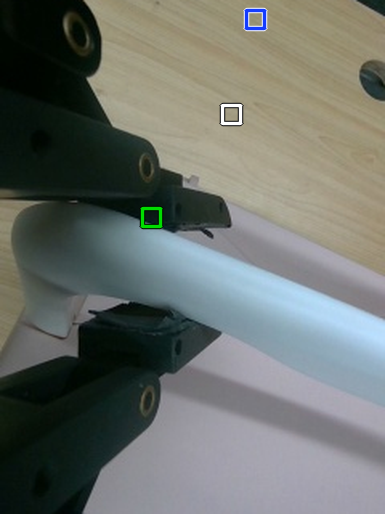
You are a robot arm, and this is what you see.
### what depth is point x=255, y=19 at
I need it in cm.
34.5 centimetres.

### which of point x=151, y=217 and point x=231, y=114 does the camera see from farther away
Point x=231, y=114.

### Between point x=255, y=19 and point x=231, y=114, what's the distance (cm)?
11.4 centimetres.

